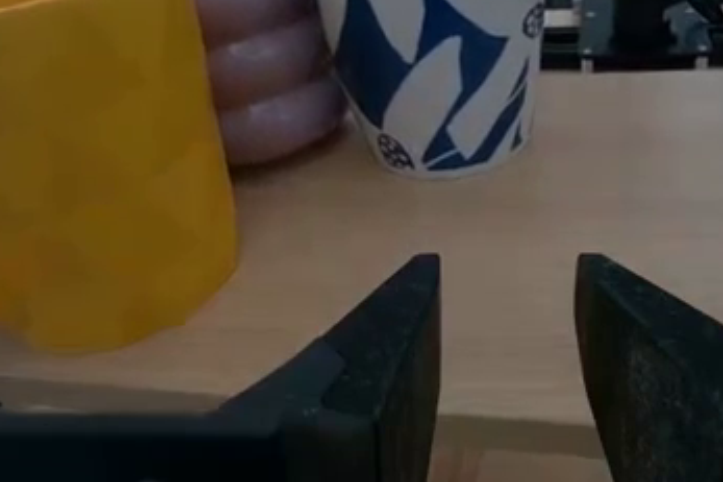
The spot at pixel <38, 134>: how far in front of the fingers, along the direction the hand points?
5.1 cm.
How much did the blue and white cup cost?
Can't tell from the photo.
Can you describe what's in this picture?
Two dark gripper jaws reach over a light wooden surface toward a patterned blue and white cup, with a yellow-orange object and a pinkish ridged object to the left.
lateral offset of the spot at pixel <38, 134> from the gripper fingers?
Left: 10.7 cm.
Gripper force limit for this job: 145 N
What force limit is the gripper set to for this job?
145 N
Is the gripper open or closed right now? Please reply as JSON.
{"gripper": "open"}
